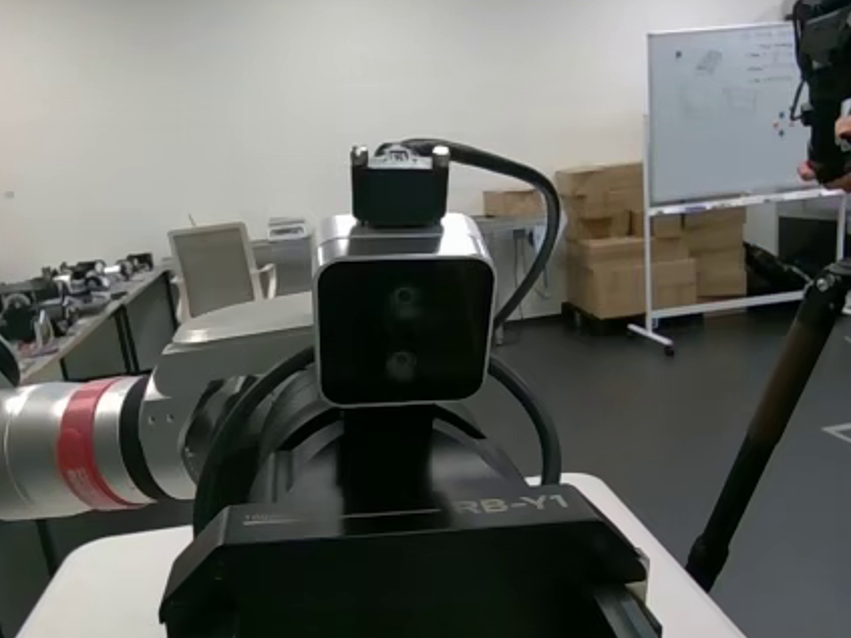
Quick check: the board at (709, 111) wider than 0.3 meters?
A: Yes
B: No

A

